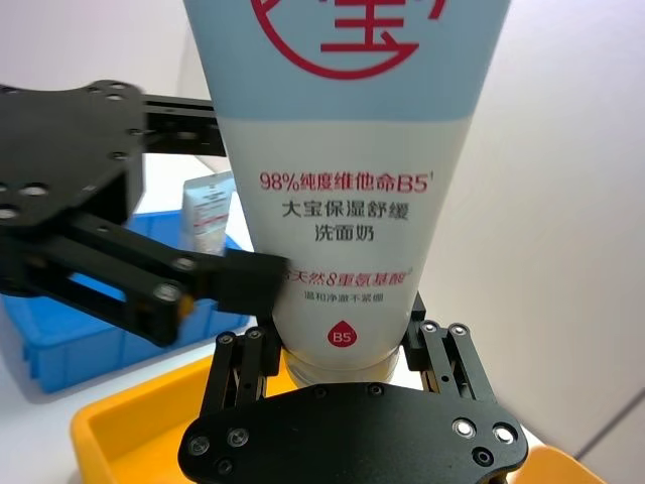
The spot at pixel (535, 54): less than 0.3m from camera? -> No.
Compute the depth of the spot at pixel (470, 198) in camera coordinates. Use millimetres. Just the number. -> 498
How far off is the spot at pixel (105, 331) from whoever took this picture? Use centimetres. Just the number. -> 33.3
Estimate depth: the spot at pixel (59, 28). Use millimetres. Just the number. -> 700
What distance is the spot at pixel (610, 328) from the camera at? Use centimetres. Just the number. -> 42.3
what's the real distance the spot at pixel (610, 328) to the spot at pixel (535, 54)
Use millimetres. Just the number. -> 304
